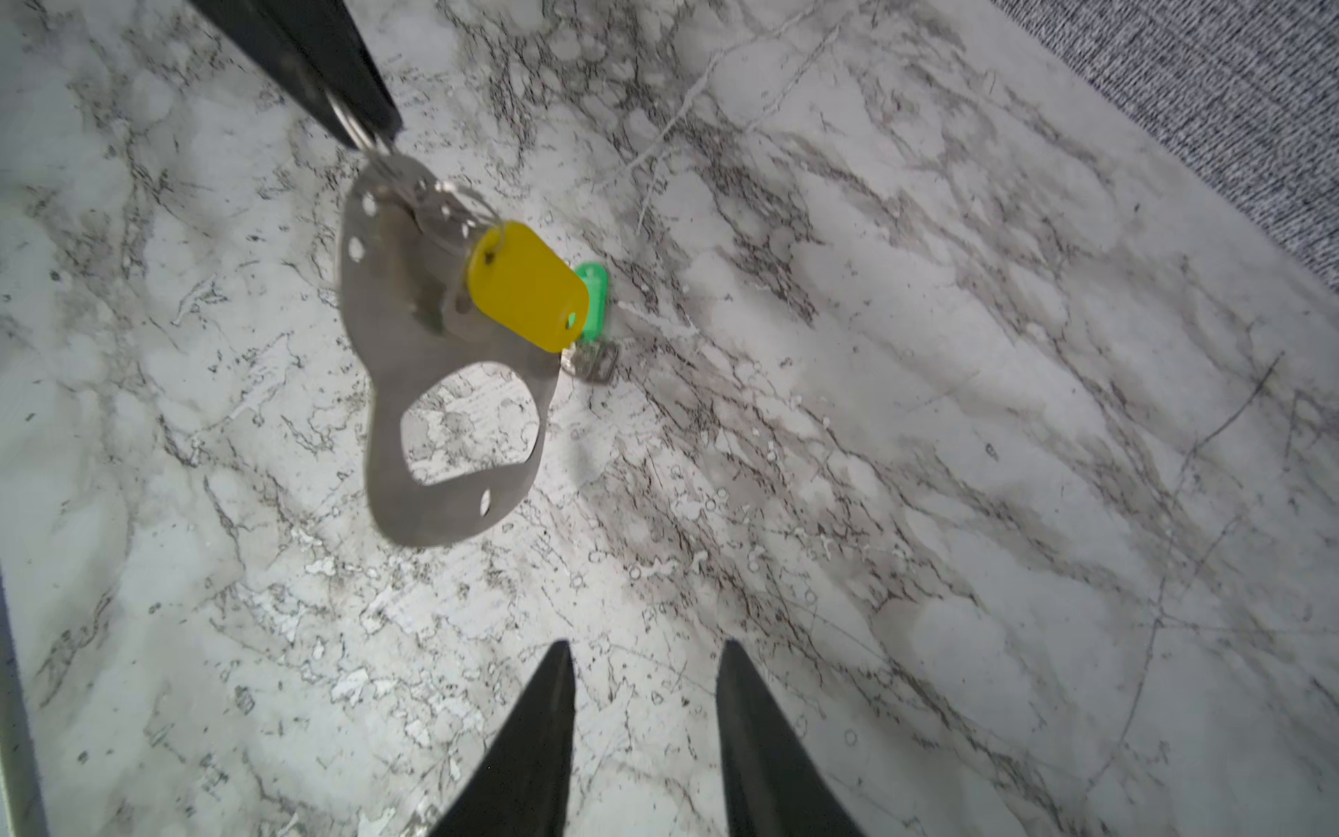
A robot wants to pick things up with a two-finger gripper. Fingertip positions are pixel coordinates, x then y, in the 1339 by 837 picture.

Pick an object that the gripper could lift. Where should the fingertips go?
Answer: [[335, 220], [468, 375]]

